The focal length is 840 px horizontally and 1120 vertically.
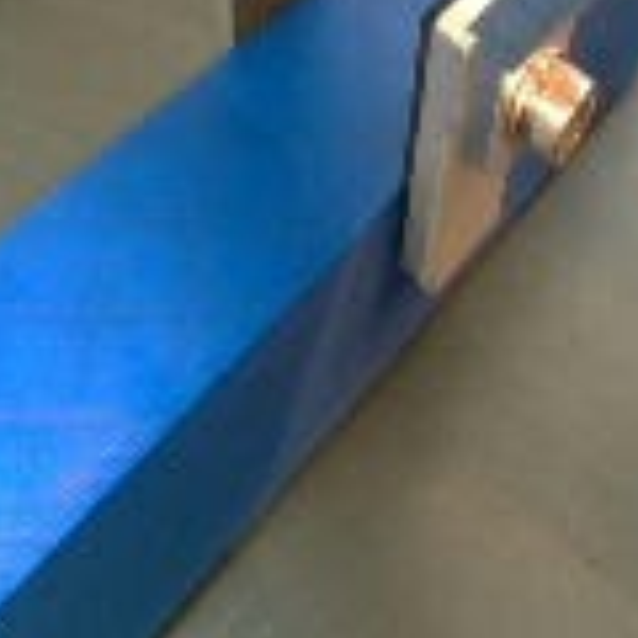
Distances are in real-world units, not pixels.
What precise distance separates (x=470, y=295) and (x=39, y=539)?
96mm

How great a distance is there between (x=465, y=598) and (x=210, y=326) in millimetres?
56

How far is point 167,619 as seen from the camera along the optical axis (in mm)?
139

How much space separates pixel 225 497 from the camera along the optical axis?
0.153 meters

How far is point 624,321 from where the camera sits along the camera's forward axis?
17.3cm

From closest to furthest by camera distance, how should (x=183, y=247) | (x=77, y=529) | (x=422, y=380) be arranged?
(x=77, y=529), (x=183, y=247), (x=422, y=380)

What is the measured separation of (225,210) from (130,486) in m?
0.042

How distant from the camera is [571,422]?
0.161 metres

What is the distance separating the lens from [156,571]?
0.470 ft

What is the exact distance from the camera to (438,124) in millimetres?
134

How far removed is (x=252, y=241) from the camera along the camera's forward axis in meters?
0.144

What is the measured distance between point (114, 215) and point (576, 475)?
3.60 inches

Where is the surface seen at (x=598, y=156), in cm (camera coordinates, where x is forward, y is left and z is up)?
(19.6, -6.5, 2.8)

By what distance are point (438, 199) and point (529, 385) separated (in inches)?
1.54

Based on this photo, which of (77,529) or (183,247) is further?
(183,247)

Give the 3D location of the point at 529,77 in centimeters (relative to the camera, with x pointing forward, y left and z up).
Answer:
(12.7, -3.2, 2.8)

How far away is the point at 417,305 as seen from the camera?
15.7 centimetres

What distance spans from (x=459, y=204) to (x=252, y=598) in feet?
0.206

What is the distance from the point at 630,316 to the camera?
17.4 centimetres

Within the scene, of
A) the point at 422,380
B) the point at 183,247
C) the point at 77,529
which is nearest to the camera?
the point at 77,529

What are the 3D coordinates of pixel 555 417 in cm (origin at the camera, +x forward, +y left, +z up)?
(16.1, -4.5, -1.4)

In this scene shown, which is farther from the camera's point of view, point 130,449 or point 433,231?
point 433,231

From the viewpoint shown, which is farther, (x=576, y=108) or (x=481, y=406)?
(x=481, y=406)
